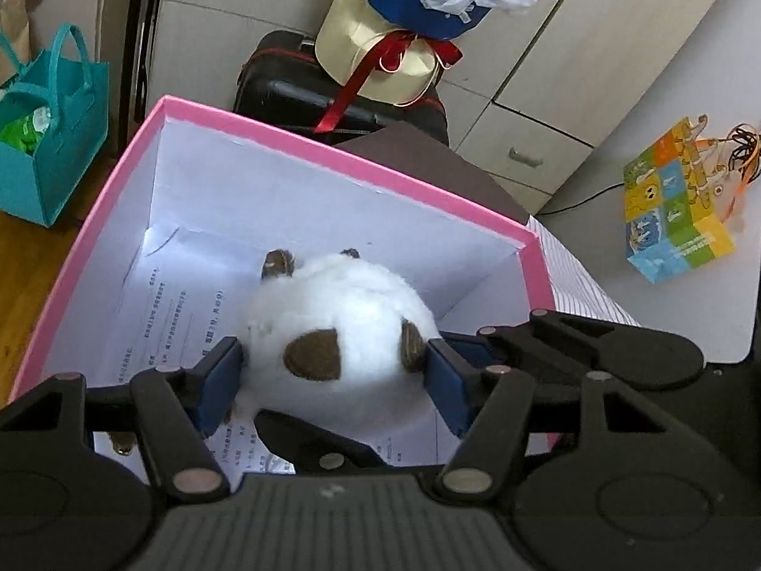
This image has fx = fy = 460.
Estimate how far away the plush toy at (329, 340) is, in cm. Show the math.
True size ≈ 5.2 cm
Endpoints: (242, 327), (401, 352)
Size in pixels = √((401 - 242)² + (352 - 327)²) = 161 px
Distance = focal length × true size / size in pixels = 460 × 5.2 / 161 = 14.9 cm
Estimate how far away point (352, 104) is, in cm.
67.2
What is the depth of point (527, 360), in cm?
15.5
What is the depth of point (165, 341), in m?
0.235
